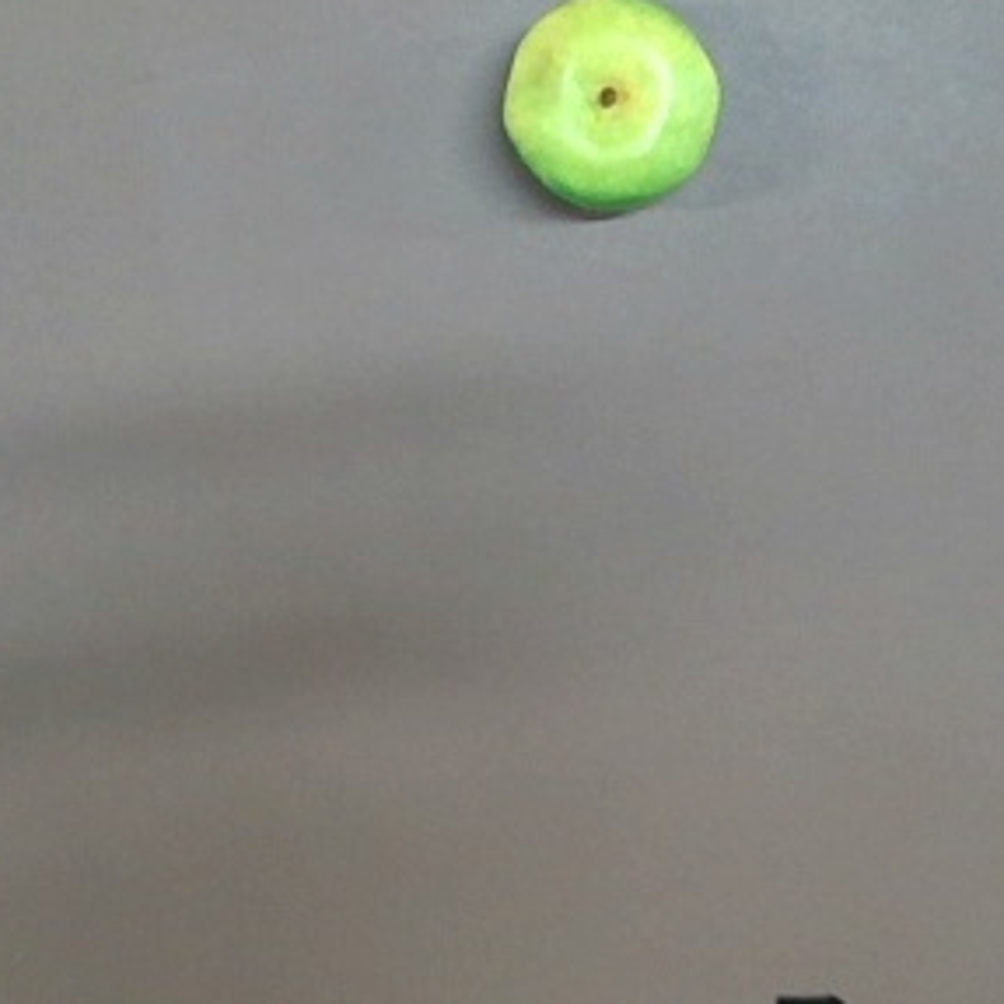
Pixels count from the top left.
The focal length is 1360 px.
To fit around the apple near [610, 89], the fingers should spread 0.075 m.
Relative to the camera, the apple near [610, 89] sits at a depth of 0.488 m.
